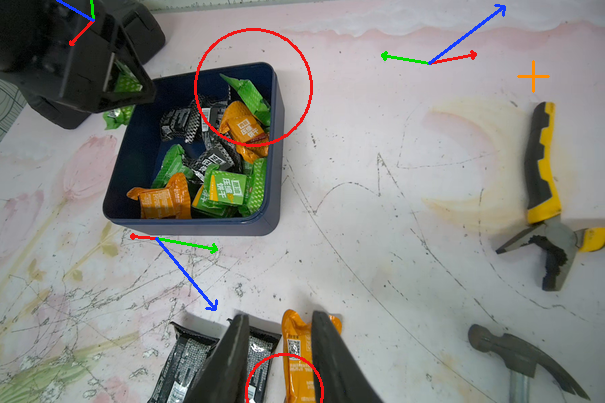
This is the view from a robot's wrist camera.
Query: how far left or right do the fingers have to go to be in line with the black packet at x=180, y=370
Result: 8.9cm left, more or less.
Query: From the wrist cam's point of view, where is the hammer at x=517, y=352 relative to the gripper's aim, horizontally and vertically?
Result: 18.0cm right and 8.6cm down.
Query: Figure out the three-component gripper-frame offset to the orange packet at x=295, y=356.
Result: The fingertips need to go 1.4cm right, 10.4cm down and 5.0cm forward.
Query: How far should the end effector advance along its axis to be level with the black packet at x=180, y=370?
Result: 5.8cm or so.
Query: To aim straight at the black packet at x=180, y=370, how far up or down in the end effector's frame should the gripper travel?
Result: About 13.9cm down.
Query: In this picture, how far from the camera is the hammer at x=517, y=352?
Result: 17.1cm.
